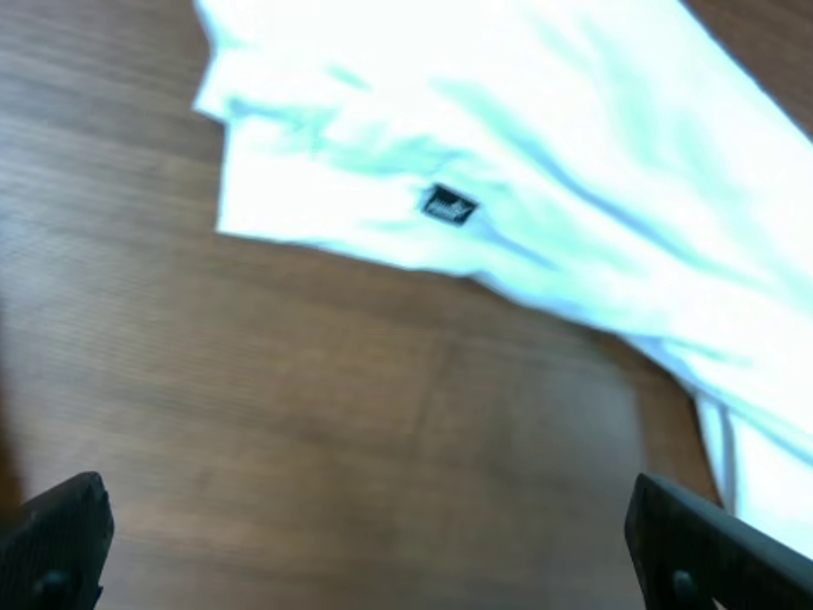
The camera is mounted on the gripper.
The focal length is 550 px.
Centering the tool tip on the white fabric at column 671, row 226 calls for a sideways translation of 10.8 centimeters to the right.
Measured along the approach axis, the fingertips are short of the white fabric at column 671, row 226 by 11.9 centimeters.
